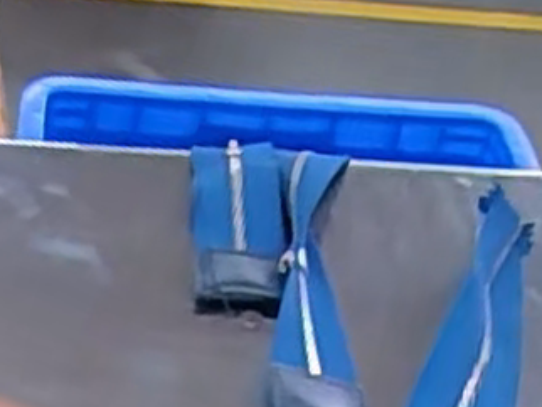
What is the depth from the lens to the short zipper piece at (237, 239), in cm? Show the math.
Edges: (236, 141), (236, 312)
Real size parallel to the image plane: about 6.5 cm
Size in pixels = 312 - 141 = 171 px
Focal length: about 1220 px
Depth = focal length * real size / size in pixels = 1220 * 6.5 / 171 = 46.4 cm
